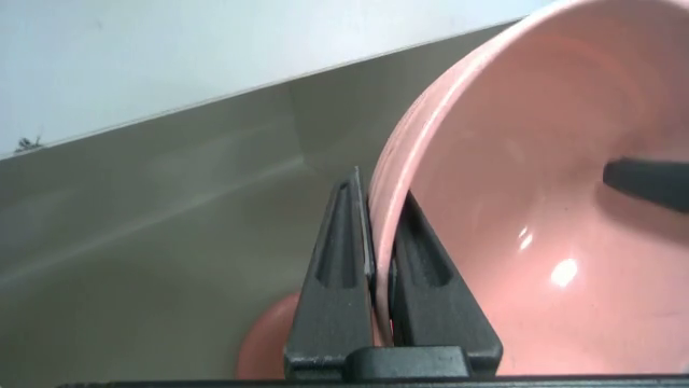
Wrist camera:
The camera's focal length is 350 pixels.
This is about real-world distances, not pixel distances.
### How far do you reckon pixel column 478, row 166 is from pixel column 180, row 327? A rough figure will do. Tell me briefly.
Around 38 cm.

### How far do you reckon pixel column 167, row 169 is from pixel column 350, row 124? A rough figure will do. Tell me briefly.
Around 33 cm.

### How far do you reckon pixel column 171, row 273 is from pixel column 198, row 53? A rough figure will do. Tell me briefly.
Around 43 cm.

